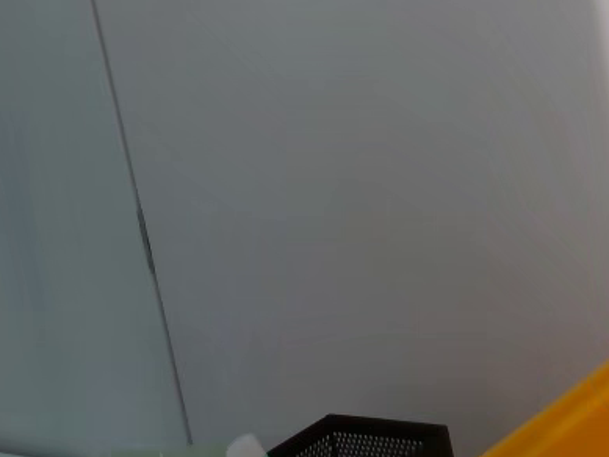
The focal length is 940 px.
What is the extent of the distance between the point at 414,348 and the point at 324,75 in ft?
0.55

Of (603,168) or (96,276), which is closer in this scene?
(603,168)

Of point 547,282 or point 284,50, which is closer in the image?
point 547,282

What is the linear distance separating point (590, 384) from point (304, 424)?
9.95 inches

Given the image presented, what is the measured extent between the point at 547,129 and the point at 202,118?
24.2 centimetres

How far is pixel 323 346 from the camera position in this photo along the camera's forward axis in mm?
600

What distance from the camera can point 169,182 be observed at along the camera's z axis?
657 mm

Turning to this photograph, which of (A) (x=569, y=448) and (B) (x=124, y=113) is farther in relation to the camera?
(B) (x=124, y=113)

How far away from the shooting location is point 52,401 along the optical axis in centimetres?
83.1

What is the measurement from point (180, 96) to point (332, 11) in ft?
0.47

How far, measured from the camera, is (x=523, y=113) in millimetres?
474

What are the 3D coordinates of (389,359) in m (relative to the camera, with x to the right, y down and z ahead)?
(0.050, 0.078, 0.569)

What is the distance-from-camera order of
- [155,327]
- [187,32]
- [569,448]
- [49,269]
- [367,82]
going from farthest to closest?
[49,269] → [155,327] → [187,32] → [367,82] → [569,448]

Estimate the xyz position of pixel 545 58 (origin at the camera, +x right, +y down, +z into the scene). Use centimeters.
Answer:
(11.7, -8.3, 46.0)

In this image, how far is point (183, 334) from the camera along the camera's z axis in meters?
0.69

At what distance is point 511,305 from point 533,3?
15.8 centimetres

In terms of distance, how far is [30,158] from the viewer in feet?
2.51

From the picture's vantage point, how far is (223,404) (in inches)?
26.68

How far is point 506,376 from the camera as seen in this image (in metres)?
0.52

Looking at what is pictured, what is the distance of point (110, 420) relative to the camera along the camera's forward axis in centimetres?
77.8

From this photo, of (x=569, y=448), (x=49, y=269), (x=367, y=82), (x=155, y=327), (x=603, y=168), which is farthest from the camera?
(x=49, y=269)

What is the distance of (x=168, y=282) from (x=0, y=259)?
224mm

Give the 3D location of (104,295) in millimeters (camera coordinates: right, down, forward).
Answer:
(-156, 52, 743)
